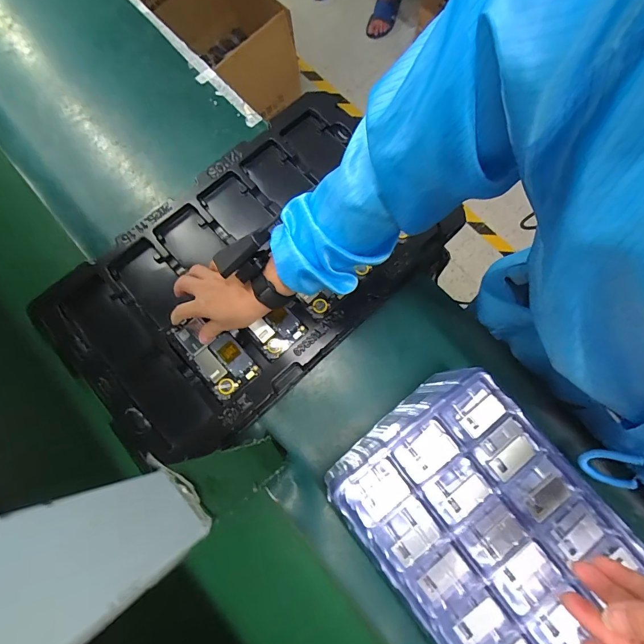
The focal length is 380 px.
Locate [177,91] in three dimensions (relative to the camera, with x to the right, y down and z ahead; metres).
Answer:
(-0.252, -0.402, 0.657)

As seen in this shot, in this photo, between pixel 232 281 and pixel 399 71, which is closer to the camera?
pixel 399 71

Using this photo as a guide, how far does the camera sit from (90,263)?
55.3 cm

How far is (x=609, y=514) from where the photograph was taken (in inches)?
14.37

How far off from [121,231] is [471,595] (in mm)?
640

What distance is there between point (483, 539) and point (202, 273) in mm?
438

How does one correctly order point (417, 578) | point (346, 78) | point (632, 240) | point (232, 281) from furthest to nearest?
point (346, 78), point (232, 281), point (417, 578), point (632, 240)

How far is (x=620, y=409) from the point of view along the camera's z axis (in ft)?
1.018

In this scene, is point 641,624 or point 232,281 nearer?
point 641,624

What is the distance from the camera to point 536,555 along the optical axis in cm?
36.1

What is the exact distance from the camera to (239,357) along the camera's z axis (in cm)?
51.6

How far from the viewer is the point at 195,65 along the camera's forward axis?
67.8cm

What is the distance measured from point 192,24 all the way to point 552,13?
5.371ft

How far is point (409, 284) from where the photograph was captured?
0.544 m

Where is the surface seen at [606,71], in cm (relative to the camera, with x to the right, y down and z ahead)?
(12.5, -11.0, 16.6)

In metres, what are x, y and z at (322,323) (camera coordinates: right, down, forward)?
(0.000, 0.003, 0.526)

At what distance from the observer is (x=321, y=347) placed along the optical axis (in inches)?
20.20

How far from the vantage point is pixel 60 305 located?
1.728ft

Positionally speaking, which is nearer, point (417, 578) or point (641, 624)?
point (641, 624)

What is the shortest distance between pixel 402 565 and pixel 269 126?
62.6 centimetres

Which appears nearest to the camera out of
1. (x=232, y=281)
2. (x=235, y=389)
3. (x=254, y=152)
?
(x=232, y=281)

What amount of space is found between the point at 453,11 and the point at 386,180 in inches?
4.35

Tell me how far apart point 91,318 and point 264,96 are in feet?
3.505
